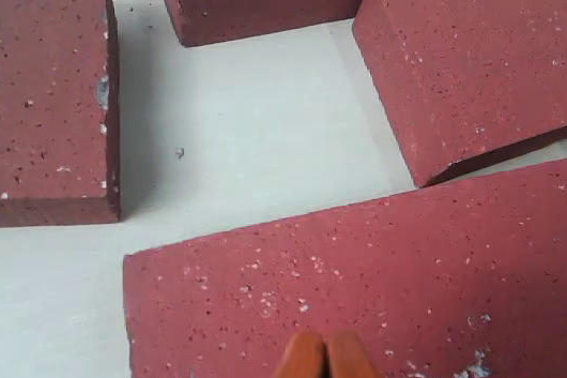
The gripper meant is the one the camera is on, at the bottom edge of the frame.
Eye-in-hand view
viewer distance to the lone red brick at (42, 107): 245 millimetres
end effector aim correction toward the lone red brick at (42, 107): 129 millimetres to the left / 40 millimetres up
